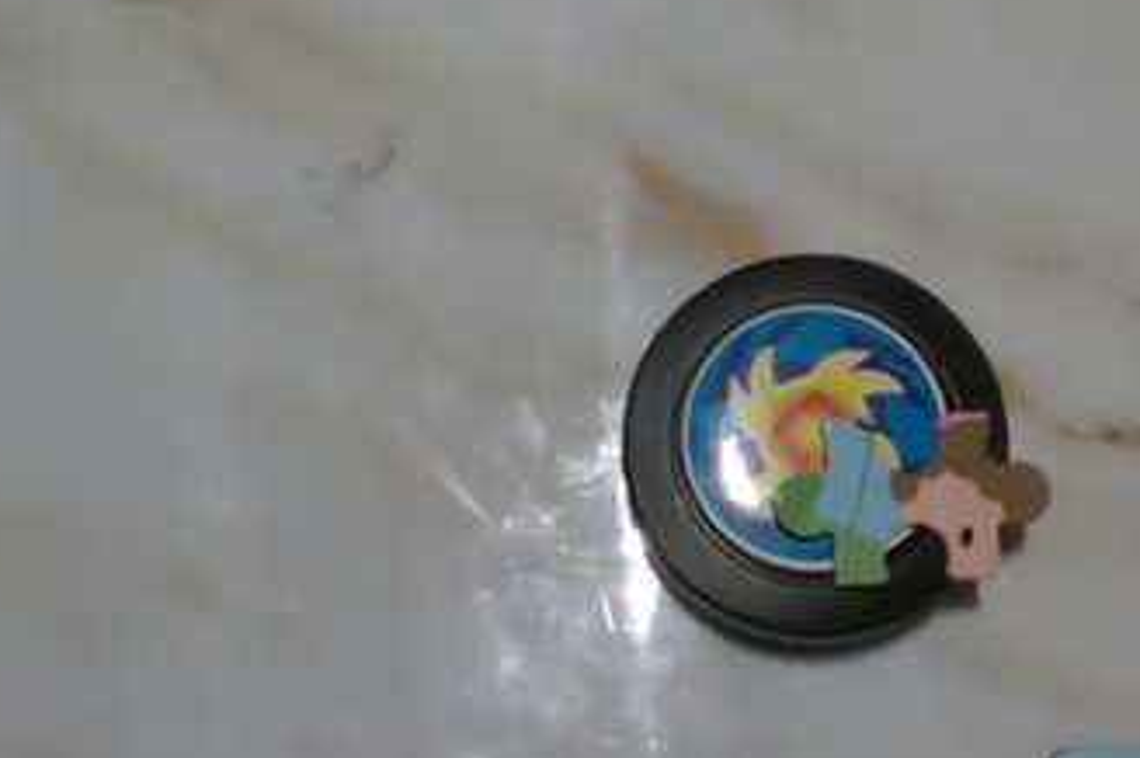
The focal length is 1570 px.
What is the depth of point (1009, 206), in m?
0.33
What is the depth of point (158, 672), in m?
0.32
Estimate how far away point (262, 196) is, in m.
0.33
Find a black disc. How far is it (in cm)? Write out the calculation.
Position in the image: (815, 339)
Opposite edges: (724, 627), (886, 273)
Size in pixels = sqrt((886 - 724)**2 + (627 - 273)**2) = 389 px
Real size ~ 7.4 cm
Depth = focal length * real size / size in pixels = 1570 * 7.4 / 389 = 29.9 cm
